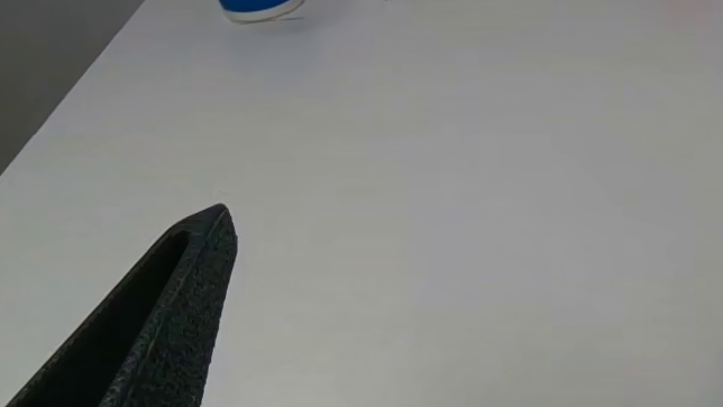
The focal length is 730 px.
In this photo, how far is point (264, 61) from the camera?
0.477 metres

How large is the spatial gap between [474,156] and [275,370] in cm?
14.5

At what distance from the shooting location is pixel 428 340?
270mm

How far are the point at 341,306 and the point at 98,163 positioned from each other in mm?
193

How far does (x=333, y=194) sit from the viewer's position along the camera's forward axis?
35.4 cm

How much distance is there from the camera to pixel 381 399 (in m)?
0.255

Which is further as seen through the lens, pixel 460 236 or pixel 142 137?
pixel 142 137

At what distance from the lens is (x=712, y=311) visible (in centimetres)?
24.9

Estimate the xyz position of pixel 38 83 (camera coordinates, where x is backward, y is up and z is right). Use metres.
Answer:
(-0.943, 0.142, -0.380)

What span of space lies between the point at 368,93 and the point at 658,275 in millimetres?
209

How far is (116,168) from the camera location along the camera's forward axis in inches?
16.22

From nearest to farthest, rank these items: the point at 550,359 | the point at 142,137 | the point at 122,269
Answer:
1. the point at 550,359
2. the point at 122,269
3. the point at 142,137

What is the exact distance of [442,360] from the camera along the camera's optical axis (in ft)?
0.860

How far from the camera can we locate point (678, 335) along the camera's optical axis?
0.245 metres

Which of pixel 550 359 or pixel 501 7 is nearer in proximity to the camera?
pixel 550 359

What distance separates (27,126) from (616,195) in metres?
0.877

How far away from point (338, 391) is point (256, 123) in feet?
0.652

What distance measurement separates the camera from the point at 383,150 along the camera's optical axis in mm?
374

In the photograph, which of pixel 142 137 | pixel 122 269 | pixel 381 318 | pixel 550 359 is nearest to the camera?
pixel 550 359

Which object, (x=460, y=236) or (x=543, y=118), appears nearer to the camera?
(x=460, y=236)

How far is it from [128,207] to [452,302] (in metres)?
0.183

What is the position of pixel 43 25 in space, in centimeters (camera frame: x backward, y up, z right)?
(-87.2, 19.5, -34.5)

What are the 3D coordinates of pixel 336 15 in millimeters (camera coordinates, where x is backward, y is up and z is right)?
(-513, 129, -15)
